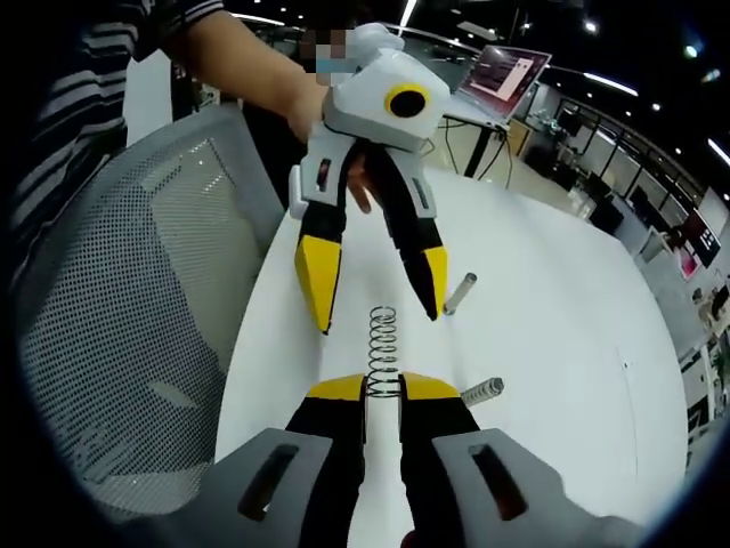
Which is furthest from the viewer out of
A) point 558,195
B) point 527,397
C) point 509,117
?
point 558,195

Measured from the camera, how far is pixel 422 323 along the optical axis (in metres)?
0.239

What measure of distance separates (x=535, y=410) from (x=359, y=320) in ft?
0.713

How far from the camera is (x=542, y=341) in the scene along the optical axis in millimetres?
246

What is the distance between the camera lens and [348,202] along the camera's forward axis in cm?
35.9

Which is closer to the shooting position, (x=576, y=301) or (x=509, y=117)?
(x=576, y=301)

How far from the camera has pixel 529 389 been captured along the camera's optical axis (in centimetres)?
20.0

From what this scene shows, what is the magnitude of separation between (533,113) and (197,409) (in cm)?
591.2

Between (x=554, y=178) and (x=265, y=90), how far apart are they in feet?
17.275

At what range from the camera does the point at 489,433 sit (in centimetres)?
5.3

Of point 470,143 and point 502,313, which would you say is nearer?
point 502,313

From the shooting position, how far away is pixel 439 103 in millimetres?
123

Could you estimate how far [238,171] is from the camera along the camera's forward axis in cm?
24.5

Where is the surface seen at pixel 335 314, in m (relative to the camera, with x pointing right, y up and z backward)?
(-0.037, -0.042, -0.230)

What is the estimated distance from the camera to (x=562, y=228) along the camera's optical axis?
48.8cm

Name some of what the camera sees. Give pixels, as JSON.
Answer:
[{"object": "open laptop", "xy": [502, 74]}]

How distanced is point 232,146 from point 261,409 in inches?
10.97

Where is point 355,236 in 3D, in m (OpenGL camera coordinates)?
(-0.024, 0.044, -0.309)
